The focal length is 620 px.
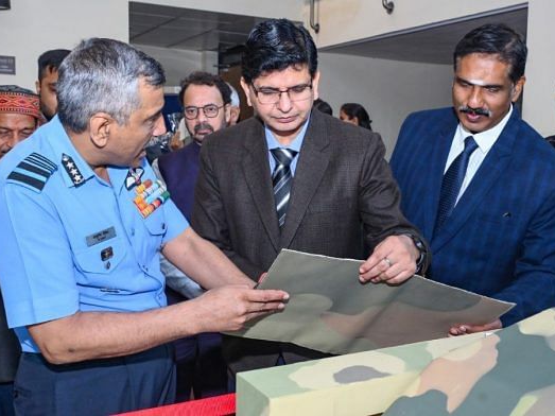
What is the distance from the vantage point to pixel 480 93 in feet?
5.73

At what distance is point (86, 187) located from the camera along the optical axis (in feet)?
4.41

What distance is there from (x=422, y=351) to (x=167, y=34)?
8.47 m

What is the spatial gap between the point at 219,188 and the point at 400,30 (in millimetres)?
5282

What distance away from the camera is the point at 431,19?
601 centimetres

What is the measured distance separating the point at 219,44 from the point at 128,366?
27.8ft

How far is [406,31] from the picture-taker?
6.45m

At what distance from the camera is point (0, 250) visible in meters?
1.22

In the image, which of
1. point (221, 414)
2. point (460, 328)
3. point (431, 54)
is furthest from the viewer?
point (431, 54)

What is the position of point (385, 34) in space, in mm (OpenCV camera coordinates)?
(1177, -1886, 6740)

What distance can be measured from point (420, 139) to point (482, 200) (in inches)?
12.7

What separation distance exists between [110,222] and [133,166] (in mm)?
160

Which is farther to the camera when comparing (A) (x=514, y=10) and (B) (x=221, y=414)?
(A) (x=514, y=10)

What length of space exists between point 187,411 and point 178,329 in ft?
1.01

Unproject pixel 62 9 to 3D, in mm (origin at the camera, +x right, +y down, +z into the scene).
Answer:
(-2236, -2067, 6518)

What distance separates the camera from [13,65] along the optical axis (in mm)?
6278

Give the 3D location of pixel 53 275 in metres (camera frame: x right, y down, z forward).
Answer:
(-0.43, 0.13, 1.21)

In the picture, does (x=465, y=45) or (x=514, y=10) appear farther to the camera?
(x=514, y=10)

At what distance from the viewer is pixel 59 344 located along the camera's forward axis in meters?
1.21

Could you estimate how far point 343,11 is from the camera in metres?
7.31

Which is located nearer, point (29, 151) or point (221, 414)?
point (221, 414)

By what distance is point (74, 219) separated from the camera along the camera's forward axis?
130 centimetres

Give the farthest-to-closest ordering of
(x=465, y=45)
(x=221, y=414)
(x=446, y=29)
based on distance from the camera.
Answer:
(x=446, y=29), (x=465, y=45), (x=221, y=414)
